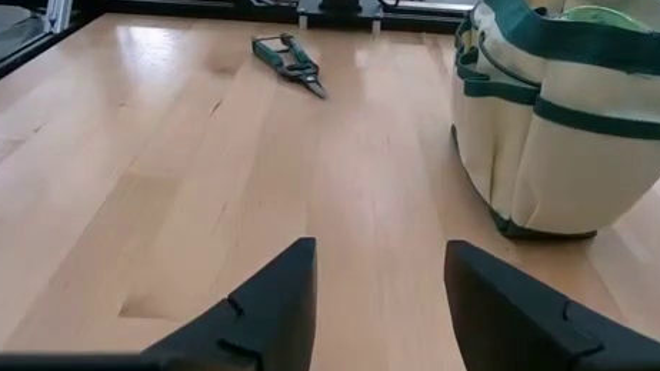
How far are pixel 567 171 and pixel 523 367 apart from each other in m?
0.222

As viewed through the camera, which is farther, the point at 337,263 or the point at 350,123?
the point at 350,123

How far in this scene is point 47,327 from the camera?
0.789 feet

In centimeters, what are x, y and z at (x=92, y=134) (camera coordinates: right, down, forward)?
(-20.3, -4.3, 40.1)

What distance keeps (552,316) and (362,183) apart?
0.966 ft

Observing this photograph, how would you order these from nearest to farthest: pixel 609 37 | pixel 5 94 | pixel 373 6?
pixel 609 37 < pixel 5 94 < pixel 373 6

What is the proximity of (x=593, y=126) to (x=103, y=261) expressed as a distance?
11.41 inches

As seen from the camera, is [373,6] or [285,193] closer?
[285,193]

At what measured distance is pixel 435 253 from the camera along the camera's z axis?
0.299 meters

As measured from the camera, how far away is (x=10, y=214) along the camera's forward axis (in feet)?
1.020

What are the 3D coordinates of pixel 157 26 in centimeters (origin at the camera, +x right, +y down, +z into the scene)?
(-24.0, -22.3, 65.1)

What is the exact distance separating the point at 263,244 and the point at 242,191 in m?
0.060

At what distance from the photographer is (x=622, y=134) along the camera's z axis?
0.796 ft

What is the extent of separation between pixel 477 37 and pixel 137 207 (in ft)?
0.855

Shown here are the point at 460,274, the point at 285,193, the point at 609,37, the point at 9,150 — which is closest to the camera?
the point at 460,274

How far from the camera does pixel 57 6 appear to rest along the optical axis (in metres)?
0.612

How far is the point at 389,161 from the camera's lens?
389 millimetres

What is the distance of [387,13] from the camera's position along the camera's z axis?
70.5 cm

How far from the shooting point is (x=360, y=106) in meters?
0.472

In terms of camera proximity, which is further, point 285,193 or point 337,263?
point 285,193

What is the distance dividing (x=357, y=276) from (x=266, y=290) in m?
0.207

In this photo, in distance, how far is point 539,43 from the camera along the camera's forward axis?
0.782 ft

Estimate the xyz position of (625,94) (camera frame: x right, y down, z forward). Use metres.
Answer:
(0.153, -0.047, 0.234)
